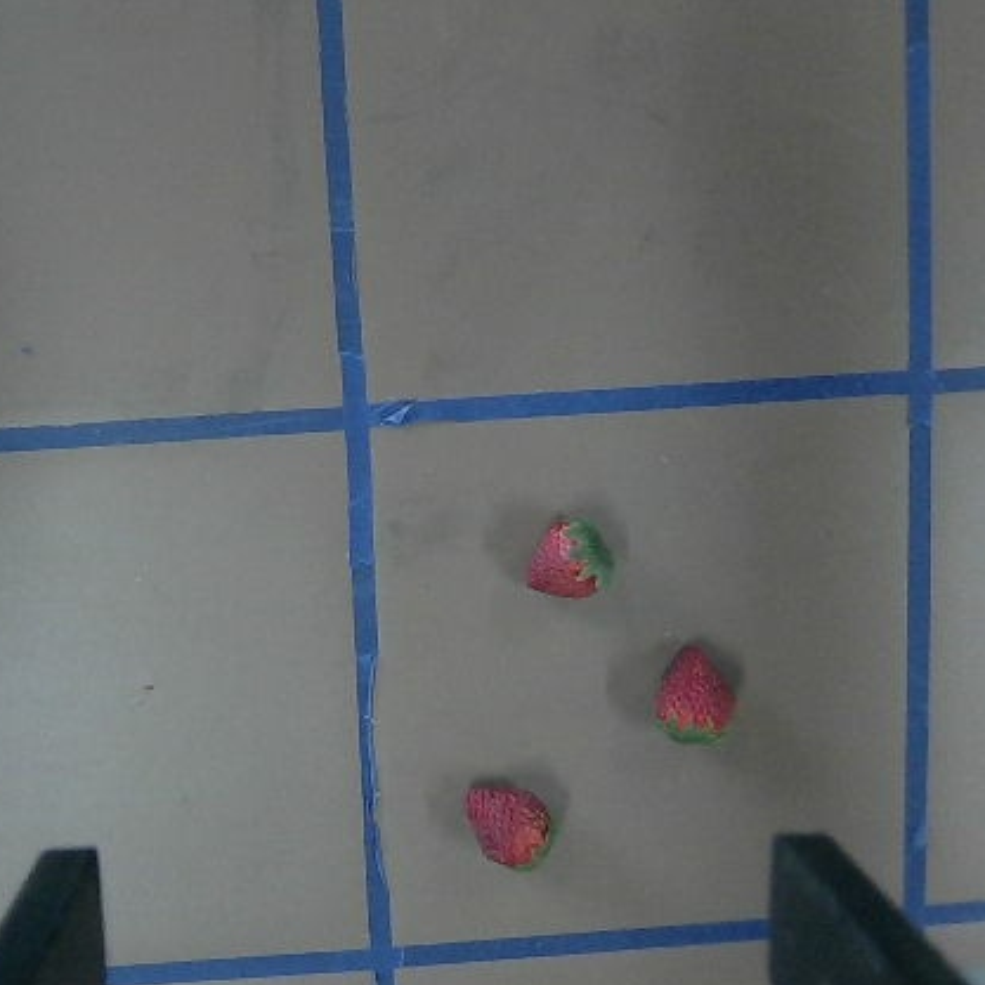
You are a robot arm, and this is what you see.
How far should the jaws open to grab the strawberry located at [570, 563], in centimeters?
3.2 centimeters
Find the depth of the strawberry located at [570, 563]. Answer in centimeters.
43.4 centimeters
